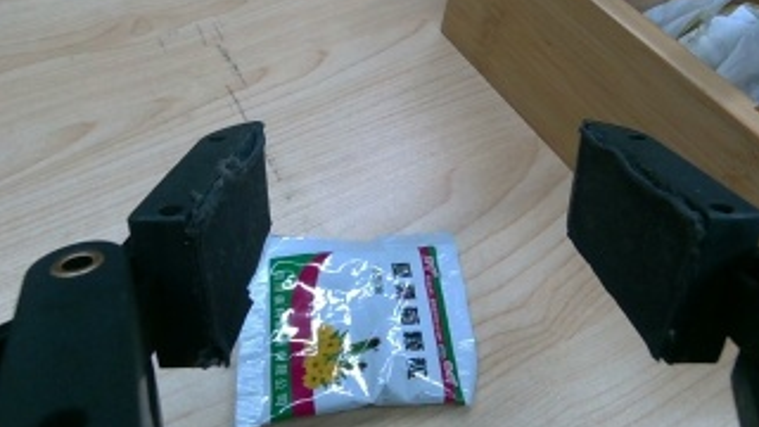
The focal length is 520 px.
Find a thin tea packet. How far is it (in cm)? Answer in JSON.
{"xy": [356, 338], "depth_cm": 17.6}
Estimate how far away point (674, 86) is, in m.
0.180
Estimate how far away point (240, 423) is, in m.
0.158
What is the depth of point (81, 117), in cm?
23.2
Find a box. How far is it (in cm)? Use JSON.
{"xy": [551, 34], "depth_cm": 22.0}
